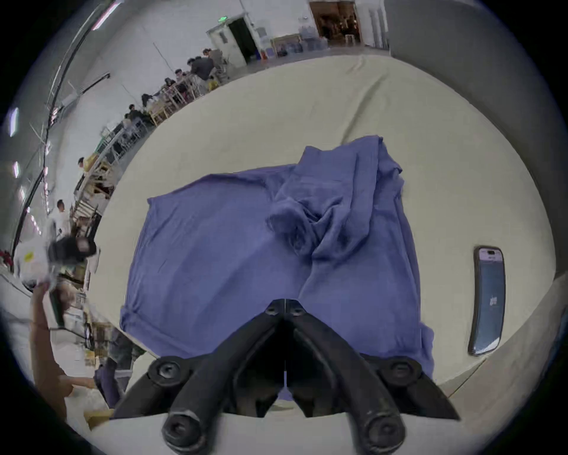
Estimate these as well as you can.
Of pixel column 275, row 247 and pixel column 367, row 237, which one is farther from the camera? pixel column 275, row 247
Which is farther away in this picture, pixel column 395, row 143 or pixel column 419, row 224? pixel column 395, row 143
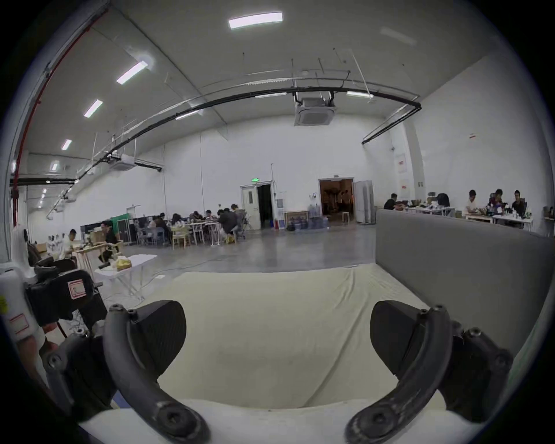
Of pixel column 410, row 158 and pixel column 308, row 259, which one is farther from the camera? pixel column 410, row 158
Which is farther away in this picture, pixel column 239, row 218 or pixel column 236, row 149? pixel column 236, row 149
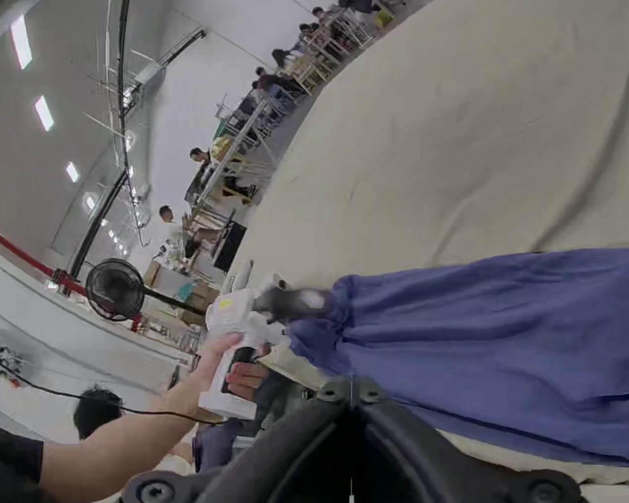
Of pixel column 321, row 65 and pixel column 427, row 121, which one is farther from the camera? pixel column 321, row 65
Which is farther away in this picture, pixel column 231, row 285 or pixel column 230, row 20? pixel column 230, row 20
